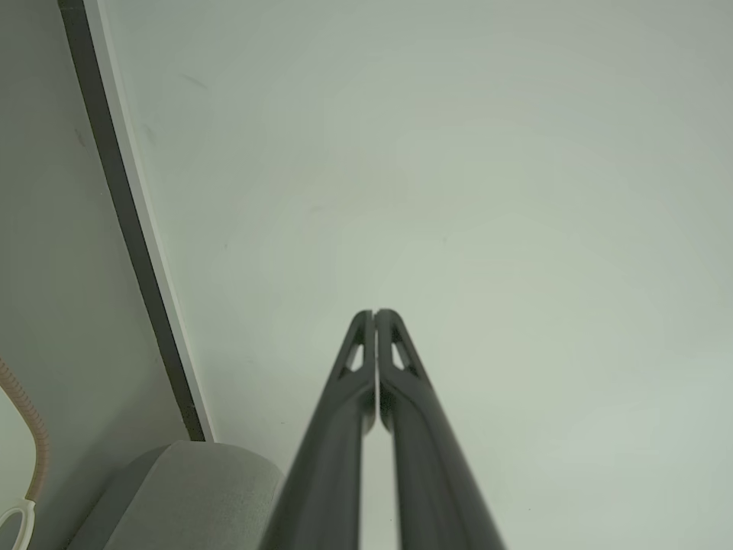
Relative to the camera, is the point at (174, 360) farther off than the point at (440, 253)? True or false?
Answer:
true
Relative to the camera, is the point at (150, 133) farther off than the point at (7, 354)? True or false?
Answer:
true
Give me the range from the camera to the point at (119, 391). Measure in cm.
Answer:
69.0
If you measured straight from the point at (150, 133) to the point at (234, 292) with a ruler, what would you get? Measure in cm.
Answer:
31.5
